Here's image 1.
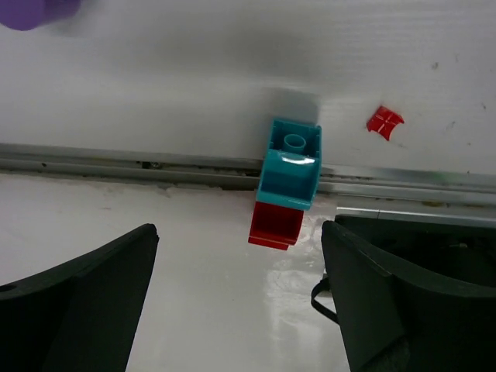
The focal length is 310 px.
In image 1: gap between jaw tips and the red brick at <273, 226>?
2.4 in
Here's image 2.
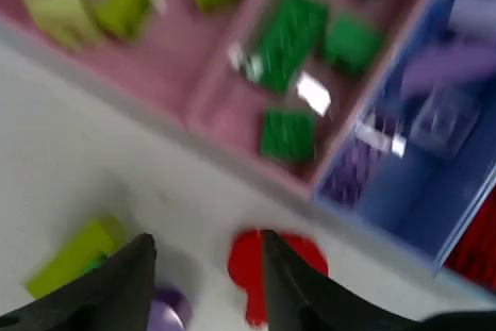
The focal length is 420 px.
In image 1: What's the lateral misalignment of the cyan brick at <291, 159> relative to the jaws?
1.1 in right
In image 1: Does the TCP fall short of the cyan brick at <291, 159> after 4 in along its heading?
no
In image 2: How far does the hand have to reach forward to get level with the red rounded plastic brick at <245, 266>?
2.0 in
